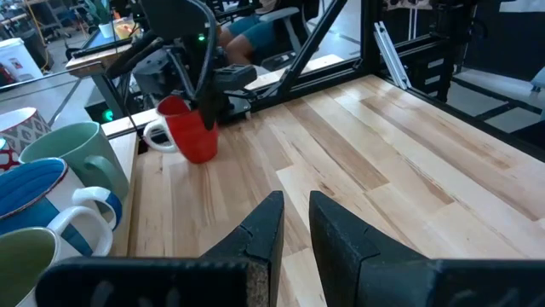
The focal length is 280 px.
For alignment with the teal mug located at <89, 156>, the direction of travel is left.
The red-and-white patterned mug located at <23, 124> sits 17.7 inches from the gripper's fingertips.
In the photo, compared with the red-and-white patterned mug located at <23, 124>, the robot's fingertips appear lower.
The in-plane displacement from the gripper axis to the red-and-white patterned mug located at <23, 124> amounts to 14.0 inches to the left and 1.3 inches down.
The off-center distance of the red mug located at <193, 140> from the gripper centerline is 5.7 inches to the left.
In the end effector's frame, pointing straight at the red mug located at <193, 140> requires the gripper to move down.
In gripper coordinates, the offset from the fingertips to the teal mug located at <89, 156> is 8.7 inches to the left, 2.0 inches down and 7.6 inches forward.
